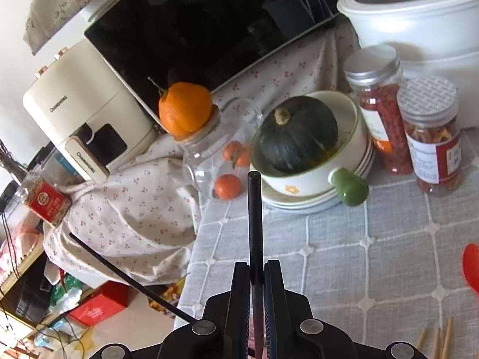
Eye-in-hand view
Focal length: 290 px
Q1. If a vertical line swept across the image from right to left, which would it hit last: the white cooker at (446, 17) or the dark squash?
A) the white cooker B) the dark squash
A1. B) the dark squash

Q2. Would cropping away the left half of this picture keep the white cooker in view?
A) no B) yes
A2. B) yes

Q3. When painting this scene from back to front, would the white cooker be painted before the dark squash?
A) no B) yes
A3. A) no

